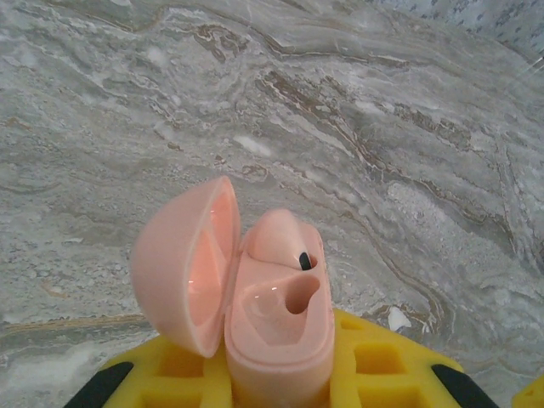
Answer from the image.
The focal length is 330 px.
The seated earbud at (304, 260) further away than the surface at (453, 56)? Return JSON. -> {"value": false}
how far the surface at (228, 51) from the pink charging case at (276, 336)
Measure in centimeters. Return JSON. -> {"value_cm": 30.7}
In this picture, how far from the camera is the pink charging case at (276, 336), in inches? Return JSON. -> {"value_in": 2.4}
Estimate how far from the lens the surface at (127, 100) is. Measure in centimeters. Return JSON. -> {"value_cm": 24.9}
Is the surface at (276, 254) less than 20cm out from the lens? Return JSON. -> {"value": true}
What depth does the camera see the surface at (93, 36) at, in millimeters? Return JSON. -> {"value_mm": 262}
